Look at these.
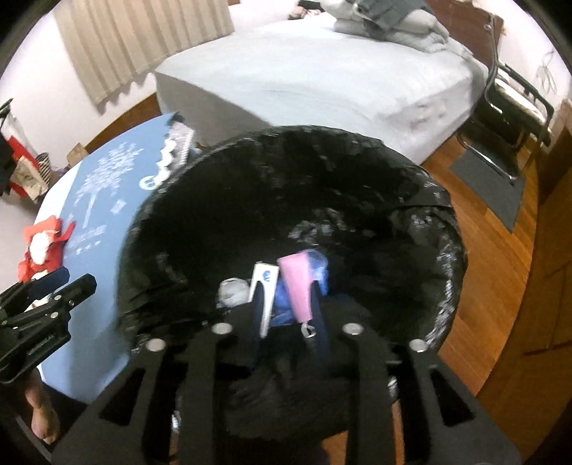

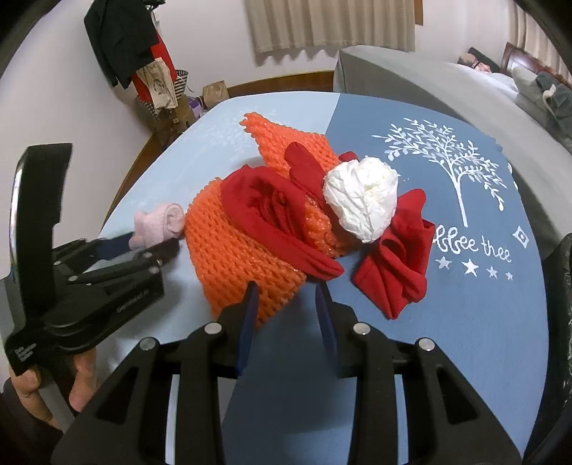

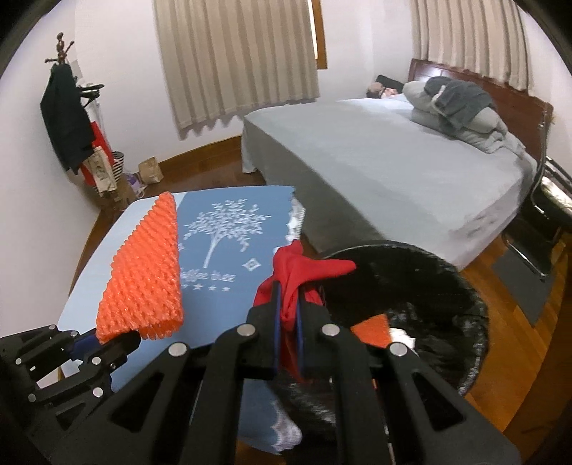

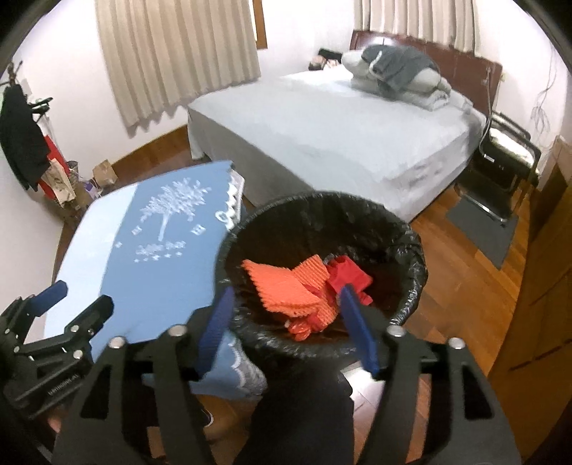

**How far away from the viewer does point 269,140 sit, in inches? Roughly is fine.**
~31 inches.

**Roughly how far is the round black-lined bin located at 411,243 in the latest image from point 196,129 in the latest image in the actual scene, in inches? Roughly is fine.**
~69 inches.

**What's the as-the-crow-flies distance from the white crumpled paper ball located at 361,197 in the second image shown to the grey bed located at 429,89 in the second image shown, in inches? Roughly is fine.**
~33 inches.

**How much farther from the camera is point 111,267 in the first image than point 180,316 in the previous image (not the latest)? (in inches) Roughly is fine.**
4 inches.

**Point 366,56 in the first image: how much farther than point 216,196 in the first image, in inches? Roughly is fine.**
~11 inches.

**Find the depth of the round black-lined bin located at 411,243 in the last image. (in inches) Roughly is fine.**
~13 inches.

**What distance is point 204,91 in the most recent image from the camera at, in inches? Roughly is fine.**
~71 inches.

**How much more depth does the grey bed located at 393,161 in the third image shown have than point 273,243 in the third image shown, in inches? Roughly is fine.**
~12 inches.

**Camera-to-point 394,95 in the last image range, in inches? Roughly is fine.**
~43 inches.

